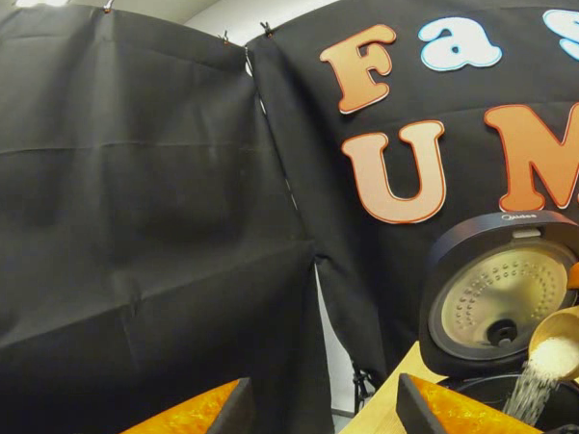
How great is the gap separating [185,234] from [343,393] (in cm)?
114.8

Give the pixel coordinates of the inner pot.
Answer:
(575, 402)

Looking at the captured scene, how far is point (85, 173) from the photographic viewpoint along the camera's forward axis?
0.544 m

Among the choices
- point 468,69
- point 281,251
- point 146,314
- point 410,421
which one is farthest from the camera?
point 281,251

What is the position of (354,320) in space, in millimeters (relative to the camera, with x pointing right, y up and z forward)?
(252, -461, 1125)

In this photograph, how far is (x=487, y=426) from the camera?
0.067 meters

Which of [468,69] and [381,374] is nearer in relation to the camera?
[468,69]

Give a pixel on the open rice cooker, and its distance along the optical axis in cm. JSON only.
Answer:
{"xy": [503, 292], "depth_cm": 29.5}

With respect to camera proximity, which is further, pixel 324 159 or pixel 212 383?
pixel 324 159

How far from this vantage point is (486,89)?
2.082 ft

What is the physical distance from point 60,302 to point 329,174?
92.7 centimetres

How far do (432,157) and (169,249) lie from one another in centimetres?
73.6

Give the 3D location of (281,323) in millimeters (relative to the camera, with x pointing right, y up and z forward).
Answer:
(-30, -401, 967)

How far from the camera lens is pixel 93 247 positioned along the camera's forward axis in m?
0.527

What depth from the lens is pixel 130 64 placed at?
2.216 feet

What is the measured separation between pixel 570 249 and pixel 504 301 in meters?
0.117

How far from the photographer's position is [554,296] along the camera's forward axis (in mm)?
266

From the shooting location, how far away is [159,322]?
59.4cm

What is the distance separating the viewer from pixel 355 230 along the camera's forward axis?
1.078 meters
